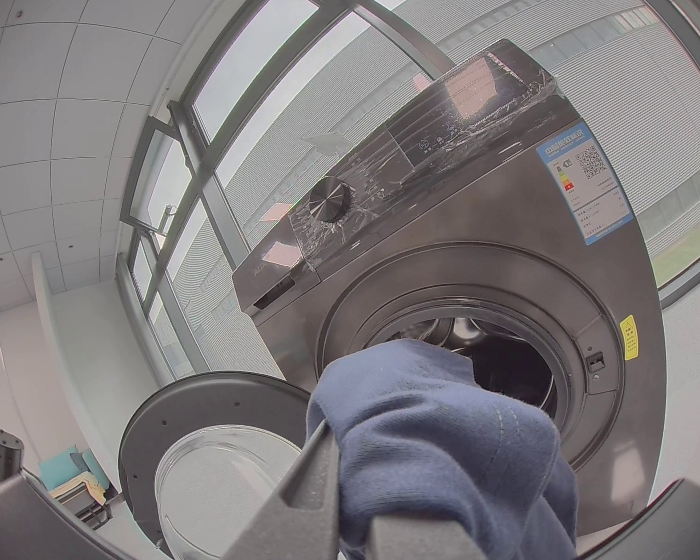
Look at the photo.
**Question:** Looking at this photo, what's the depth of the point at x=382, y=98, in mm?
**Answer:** The camera is 944 millimeters from the point at x=382, y=98.

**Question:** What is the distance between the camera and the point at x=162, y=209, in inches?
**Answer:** That's 81.0 inches.

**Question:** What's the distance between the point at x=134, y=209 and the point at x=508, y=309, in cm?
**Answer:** roughly 340.9 centimeters

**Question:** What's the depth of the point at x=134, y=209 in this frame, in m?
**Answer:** 2.138 meters, roughly.

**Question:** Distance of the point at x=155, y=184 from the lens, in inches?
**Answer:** Roughly 81.1 inches.

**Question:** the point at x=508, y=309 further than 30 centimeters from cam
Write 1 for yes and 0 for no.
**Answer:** 0

